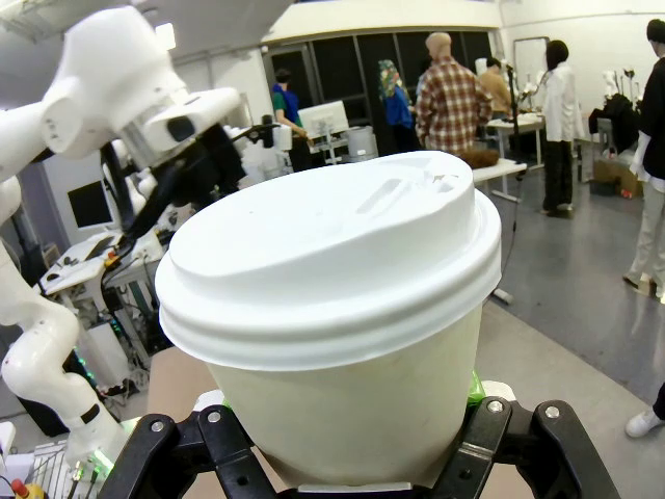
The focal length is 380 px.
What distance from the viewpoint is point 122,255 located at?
2101mm

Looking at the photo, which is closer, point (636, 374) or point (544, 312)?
point (636, 374)

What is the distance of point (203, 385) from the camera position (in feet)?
2.500

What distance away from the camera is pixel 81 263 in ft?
6.876

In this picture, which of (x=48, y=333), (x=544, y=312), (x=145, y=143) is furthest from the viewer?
(x=544, y=312)

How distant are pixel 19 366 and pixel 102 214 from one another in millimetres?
2436

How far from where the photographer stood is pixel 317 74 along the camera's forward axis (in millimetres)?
5720

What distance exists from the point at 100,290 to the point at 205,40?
3.941 metres

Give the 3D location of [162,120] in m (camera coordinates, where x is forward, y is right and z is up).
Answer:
(0.296, -0.149, 0.121)

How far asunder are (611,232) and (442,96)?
83.16 inches

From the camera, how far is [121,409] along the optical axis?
7.131ft

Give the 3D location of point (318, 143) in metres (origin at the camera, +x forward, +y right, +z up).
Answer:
(4.891, -0.184, 1.514)

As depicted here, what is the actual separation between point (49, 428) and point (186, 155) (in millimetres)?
2471

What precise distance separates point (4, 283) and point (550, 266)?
3.074m

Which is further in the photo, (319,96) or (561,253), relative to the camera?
(319,96)

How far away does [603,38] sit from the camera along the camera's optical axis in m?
3.535

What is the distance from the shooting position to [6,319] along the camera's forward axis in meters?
0.561

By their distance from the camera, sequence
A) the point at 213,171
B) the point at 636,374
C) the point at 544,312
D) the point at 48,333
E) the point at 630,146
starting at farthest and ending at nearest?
the point at 630,146 → the point at 544,312 → the point at 636,374 → the point at 48,333 → the point at 213,171

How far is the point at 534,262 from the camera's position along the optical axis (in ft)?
8.797

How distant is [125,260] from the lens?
2.065 meters

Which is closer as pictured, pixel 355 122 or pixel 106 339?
pixel 106 339

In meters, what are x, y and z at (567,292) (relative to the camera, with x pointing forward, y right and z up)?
(2.241, 1.610, -0.237)

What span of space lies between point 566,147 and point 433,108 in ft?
5.727
